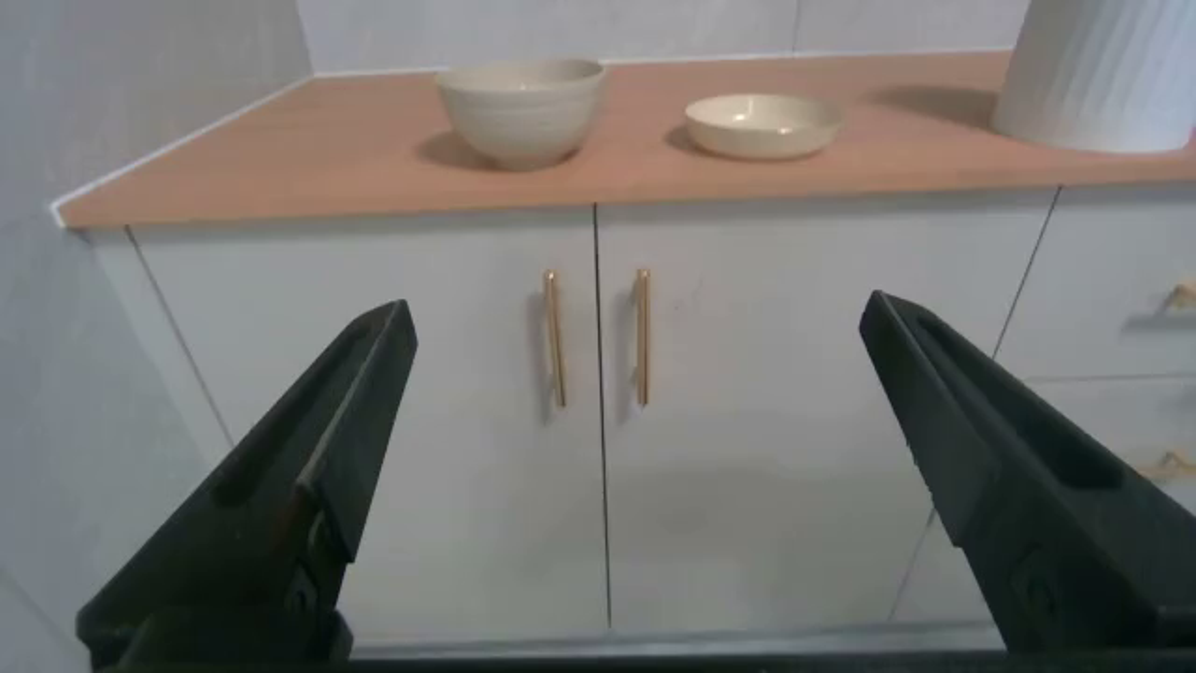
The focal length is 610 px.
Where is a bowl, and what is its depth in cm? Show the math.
Pixel: (520, 105)
Edge pixels: (452, 120), (595, 111)
Apparent size = sqrt((595 - 452)**2 + (120 - 111)**2) = 143 px
Physical size ~ 11.6 cm
Distance = focal length * physical size / apparent size = 610 * 11.6 / 143 = 49.5 cm
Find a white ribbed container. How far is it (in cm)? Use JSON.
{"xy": [1097, 94], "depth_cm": 49.2}
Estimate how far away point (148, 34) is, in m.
0.582
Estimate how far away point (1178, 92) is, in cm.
48.5
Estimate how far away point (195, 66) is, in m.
0.640
